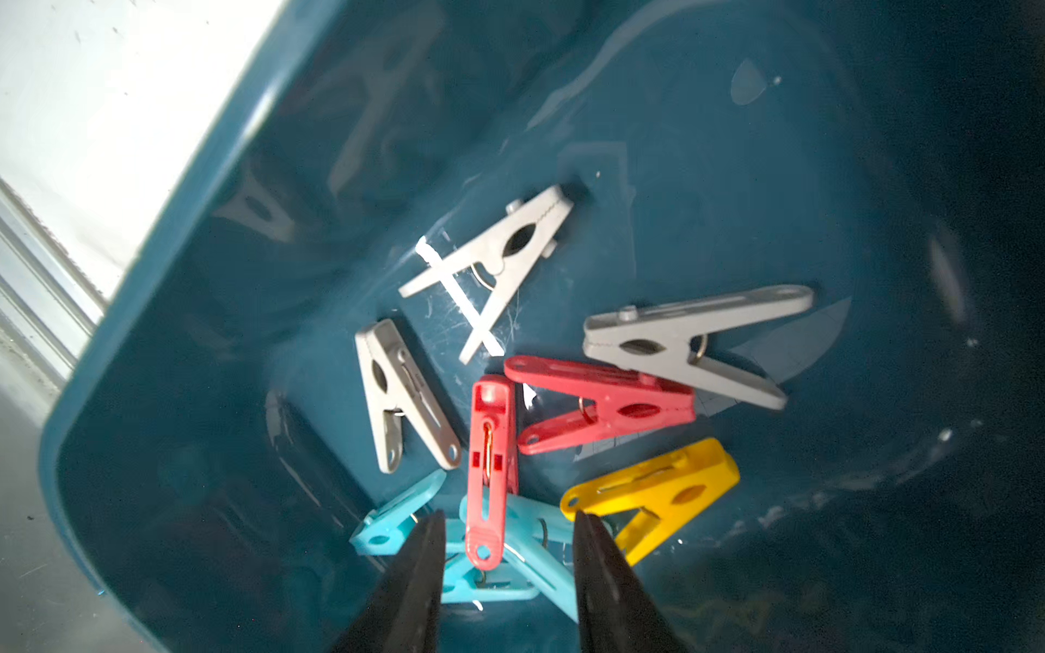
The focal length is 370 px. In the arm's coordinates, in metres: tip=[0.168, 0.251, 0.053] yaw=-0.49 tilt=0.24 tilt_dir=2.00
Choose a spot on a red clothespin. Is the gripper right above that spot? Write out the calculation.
Red clothespin: pixel (488, 474)
Spot straight below the gripper: (531, 457)
Offset right in the image ≈ -0.013 m
Offset up in the image ≈ -0.003 m
Image right, in the arm's axes = (cos(yaw), sin(yaw)) = (cos(-0.49), sin(-0.49)) = (0.882, -0.471)
Image up, in the arm's axes = (-sin(yaw), cos(yaw)) = (0.471, 0.882)
Move = offset right × image right + offset up × image up = -0.013 × (0.882, -0.471) + (-0.003) × (0.471, 0.882) = (-0.013, 0.003) m
Goal = tip + move = (0.168, 0.251) + (-0.013, 0.003) = (0.155, 0.254) m
Length of the move = √((-0.013)² + 0.003²) = 0.013 m
Lined up (within 0.02 m)? 0.013 < 0.02, so yes
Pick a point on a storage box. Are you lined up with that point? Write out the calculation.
Storage box: pixel (170, 284)
Spot straight below the gripper: (531, 457)
Offset right in the image ≈ -0.065 m
Offset up in the image ≈ 0.063 m
Image right, in the arm's axes = (cos(yaw), sin(yaw)) = (cos(-0.49), sin(-0.49)) = (0.882, -0.471)
Image up, in the arm's axes = (-sin(yaw), cos(yaw)) = (0.471, 0.882)
Move = offset right × image right + offset up × image up = -0.065 × (0.882, -0.471) + 0.063 × (0.471, 0.882) = (-0.028, 0.086) m
Goal = tip + move = (0.168, 0.251) + (-0.028, 0.086) = (0.140, 0.337) m
Length of the move = √((-0.028)² + 0.086²) = 0.090 m
Lined up (within 0.02 m)? 0.090 ≥ 0.02, so no
